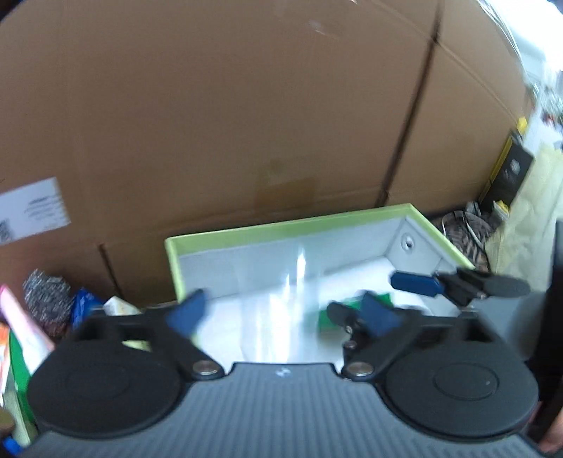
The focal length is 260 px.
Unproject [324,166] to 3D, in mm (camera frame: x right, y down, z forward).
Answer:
(42, -62, 253)

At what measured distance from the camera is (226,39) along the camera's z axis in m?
0.135

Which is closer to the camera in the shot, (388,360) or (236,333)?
(388,360)

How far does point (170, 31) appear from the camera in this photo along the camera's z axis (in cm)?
11.4

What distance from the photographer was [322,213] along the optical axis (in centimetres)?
30.1

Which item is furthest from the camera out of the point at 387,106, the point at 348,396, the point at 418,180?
the point at 418,180

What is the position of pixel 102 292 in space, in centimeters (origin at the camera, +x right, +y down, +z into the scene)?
(-17.3, 6.1, 20.3)

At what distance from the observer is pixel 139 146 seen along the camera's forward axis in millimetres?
152

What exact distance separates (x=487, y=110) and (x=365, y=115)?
35.1 cm

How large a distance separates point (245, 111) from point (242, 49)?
0.047 m

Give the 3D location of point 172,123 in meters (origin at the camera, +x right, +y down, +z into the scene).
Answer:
(-0.074, -0.071, 0.155)

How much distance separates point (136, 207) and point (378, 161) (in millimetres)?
261

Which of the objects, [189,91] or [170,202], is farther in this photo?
[170,202]

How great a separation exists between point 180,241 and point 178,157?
64mm

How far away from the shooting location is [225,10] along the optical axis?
120 millimetres

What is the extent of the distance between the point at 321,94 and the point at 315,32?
5.5cm

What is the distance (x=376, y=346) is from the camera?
70mm

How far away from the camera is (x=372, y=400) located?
0.158 feet

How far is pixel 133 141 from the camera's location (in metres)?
0.148

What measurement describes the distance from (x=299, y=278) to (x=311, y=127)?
0.155m

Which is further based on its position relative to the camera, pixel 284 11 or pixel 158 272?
pixel 158 272

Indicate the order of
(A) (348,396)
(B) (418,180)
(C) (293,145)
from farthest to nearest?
(B) (418,180) → (C) (293,145) → (A) (348,396)

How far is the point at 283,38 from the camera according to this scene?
0.152 m
